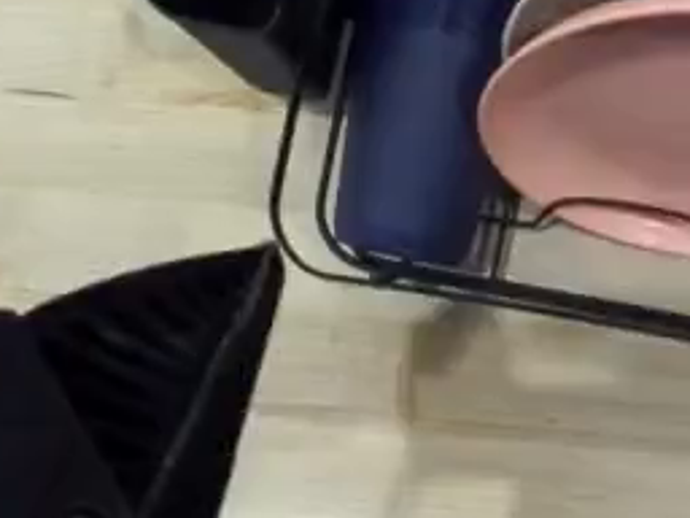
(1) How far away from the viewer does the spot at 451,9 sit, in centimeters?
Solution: 36.2
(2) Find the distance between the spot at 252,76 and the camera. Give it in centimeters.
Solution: 41.3
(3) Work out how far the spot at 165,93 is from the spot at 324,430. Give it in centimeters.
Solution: 17.2
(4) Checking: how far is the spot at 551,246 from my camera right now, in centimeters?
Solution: 43.7
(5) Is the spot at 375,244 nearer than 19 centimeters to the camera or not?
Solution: No.
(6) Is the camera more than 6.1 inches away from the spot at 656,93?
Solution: Yes.
